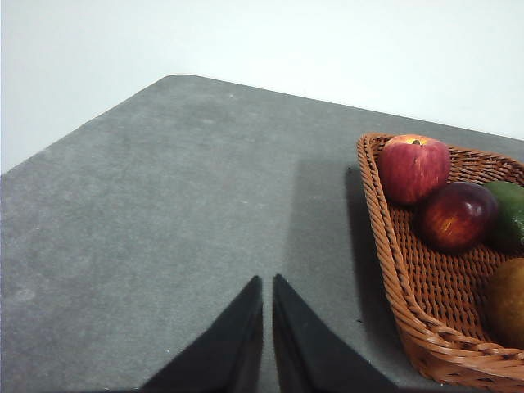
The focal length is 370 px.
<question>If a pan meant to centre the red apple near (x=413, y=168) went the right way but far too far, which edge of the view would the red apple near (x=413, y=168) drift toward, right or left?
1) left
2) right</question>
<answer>1)</answer>
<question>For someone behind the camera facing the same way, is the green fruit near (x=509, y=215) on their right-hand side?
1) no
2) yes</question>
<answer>2)</answer>
